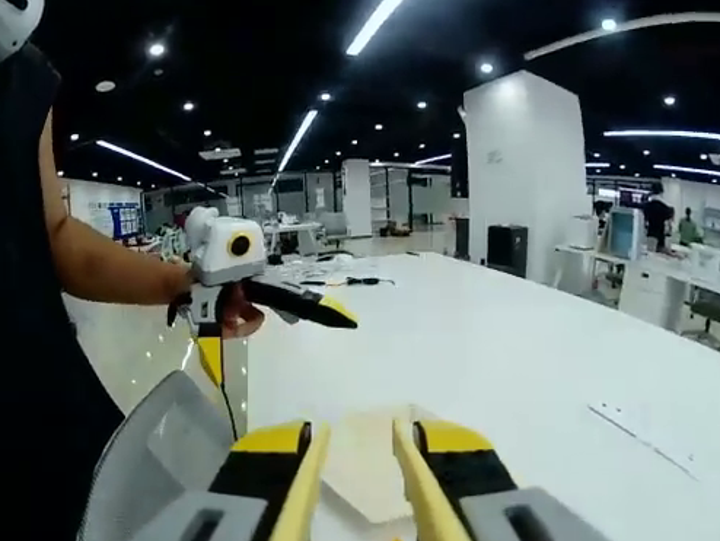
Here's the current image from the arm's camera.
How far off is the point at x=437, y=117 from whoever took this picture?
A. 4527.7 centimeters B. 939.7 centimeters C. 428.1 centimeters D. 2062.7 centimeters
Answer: C
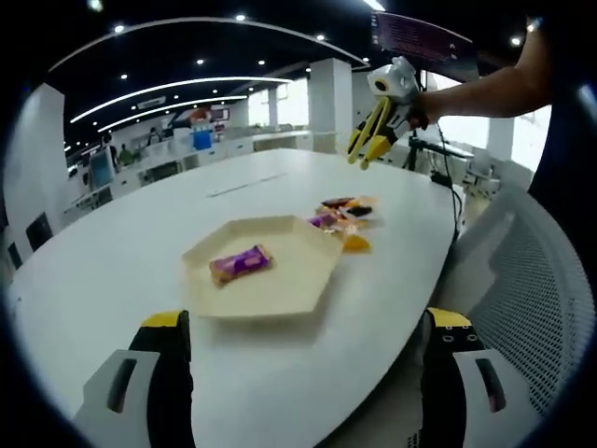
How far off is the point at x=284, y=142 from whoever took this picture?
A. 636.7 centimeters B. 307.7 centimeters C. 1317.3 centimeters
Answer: B
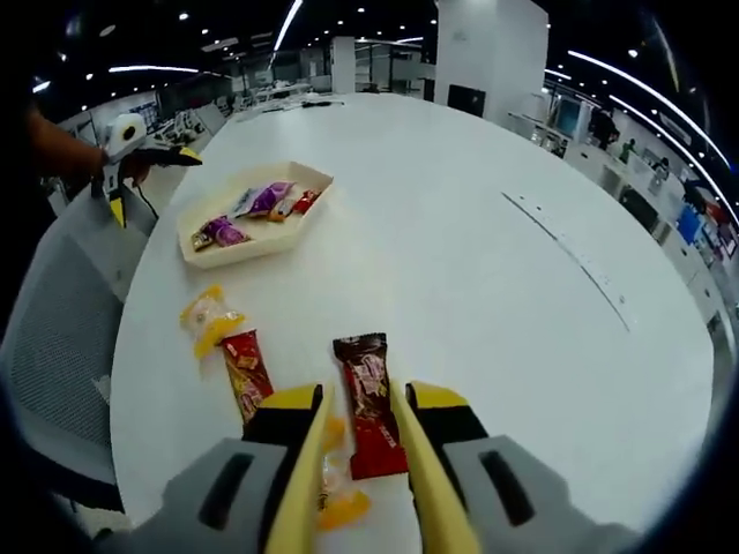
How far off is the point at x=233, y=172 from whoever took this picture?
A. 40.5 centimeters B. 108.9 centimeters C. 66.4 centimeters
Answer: A
